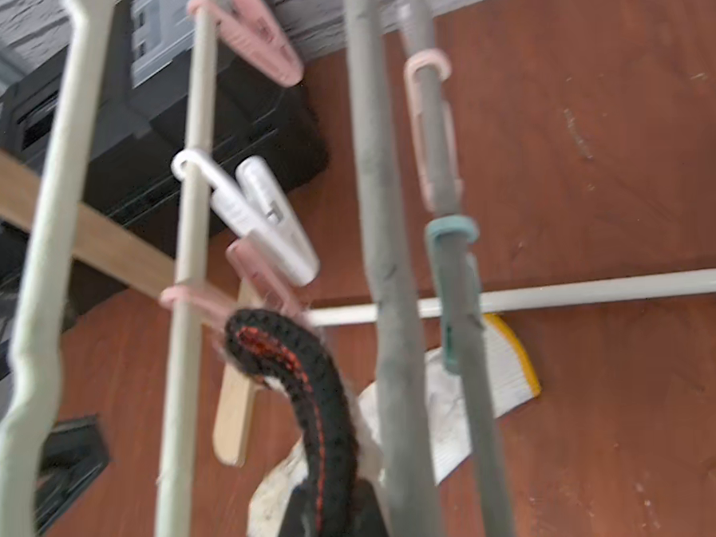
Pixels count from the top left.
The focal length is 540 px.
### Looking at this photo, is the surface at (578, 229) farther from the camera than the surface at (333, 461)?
Yes

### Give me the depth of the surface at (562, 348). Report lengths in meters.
It's about 0.397 metres away.

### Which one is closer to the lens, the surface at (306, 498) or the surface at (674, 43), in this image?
The surface at (306, 498) is nearer the lens.

